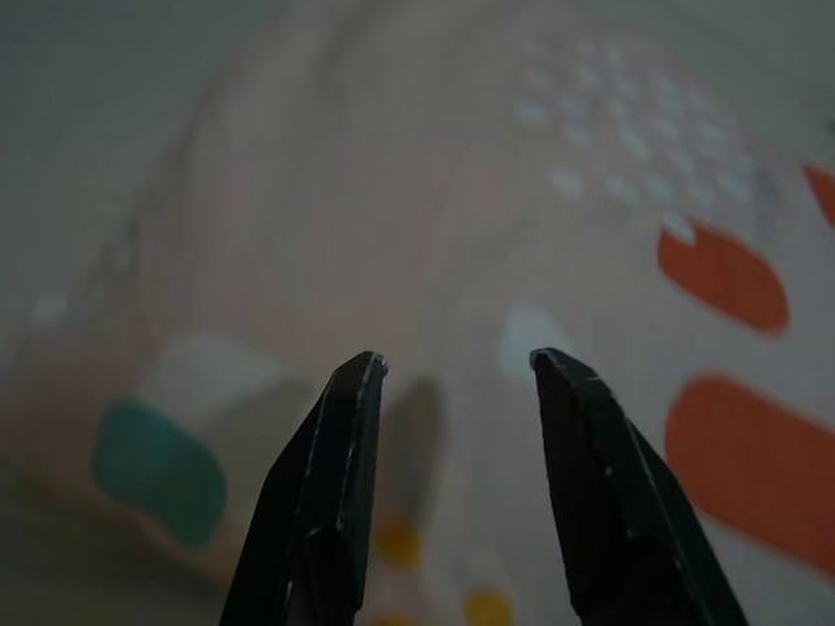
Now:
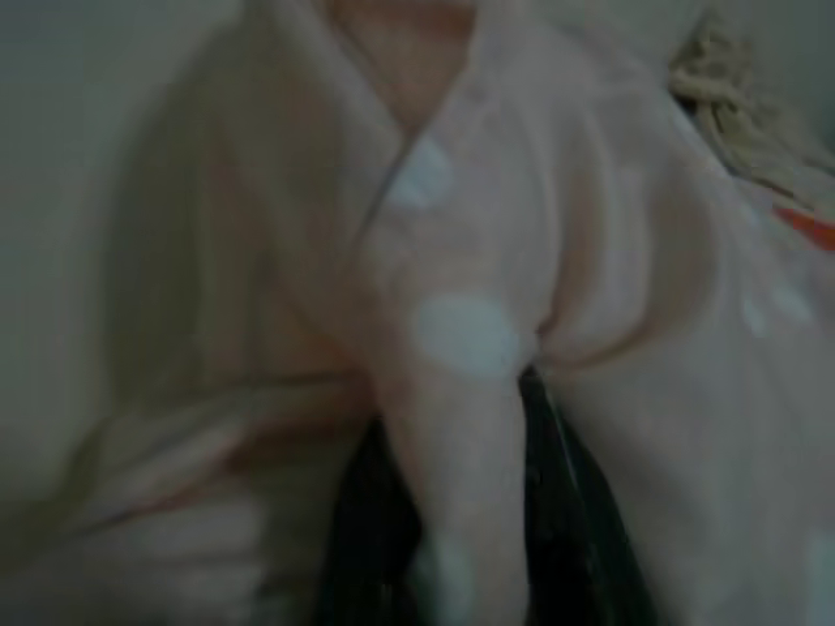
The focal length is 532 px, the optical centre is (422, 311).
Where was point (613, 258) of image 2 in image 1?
out of view
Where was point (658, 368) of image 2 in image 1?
out of view
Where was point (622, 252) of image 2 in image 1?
out of view
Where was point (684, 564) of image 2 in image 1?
out of view
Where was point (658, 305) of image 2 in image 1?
out of view
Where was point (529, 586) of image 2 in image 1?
out of view
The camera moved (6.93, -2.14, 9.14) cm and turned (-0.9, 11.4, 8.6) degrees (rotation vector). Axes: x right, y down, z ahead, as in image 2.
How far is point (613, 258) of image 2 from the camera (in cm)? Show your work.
Match in image 1: out of view, so can't triangulate
Estimated depth ≈ 10.8 cm
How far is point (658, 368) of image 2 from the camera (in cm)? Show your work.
Match in image 1: out of view, so can't triangulate
Estimated depth ≈ 9.7 cm
